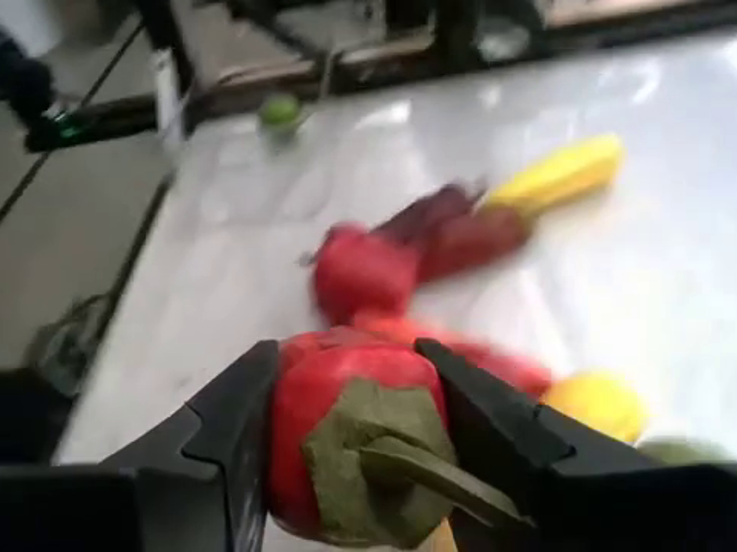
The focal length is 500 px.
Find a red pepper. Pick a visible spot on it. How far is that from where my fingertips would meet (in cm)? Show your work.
Where the fingertips would meet: pixel (353, 365), depth ≈ 10.9 cm
Red pepper: pixel (366, 269), depth ≈ 36.8 cm
Forward = object depth − fingertip depth = 36.8 − 10.9 = 25.9 cm
Right of the fingertips ≈ 3.5 cm
Down from the fingertips ≈ -2.7 cm
Straight-line distance = √(forward² + right² + down²) = √(25.9² + 3.5² + (-2.7)²) = 26.3 cm
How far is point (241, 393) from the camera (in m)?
0.079
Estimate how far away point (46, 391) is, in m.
0.385
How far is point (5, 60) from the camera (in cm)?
64.1
